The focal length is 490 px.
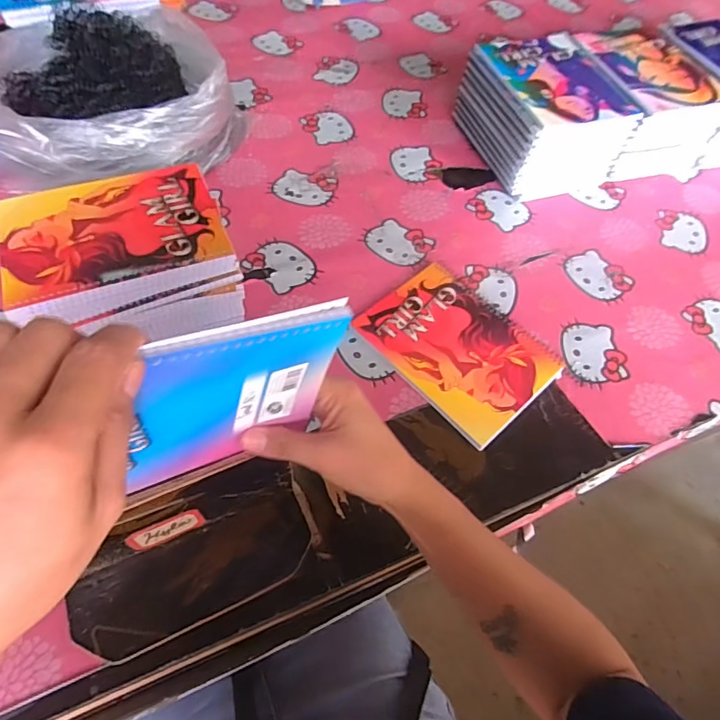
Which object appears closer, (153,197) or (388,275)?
(153,197)

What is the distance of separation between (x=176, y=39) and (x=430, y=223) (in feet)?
1.301

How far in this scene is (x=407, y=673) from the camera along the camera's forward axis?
1.773 ft

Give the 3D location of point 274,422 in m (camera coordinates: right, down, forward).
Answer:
(-0.059, 0.043, 0.341)

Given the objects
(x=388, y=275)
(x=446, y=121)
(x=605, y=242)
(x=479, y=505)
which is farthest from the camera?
(x=446, y=121)

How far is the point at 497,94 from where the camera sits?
67.3 centimetres

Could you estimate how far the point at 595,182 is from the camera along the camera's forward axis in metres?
0.724

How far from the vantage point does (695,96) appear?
67.8cm

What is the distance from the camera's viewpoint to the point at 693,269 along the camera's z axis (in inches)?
26.07

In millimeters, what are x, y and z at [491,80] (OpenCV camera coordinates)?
(181, -384, 679)

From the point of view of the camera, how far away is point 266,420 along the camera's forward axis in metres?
0.333

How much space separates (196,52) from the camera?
614mm

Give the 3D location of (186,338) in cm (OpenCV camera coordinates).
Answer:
(-8.1, -1.0, 23.1)

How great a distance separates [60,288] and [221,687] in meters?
0.433

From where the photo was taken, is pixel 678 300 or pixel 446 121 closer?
pixel 678 300

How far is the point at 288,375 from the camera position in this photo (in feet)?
0.980

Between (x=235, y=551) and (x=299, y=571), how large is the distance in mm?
58

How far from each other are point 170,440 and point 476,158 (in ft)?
2.122

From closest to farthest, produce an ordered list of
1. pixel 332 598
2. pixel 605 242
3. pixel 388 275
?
pixel 332 598, pixel 388 275, pixel 605 242

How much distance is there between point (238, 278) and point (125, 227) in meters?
0.116

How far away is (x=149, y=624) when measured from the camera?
1.282 ft

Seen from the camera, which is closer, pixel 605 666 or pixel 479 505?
pixel 605 666

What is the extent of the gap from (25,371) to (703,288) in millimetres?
743
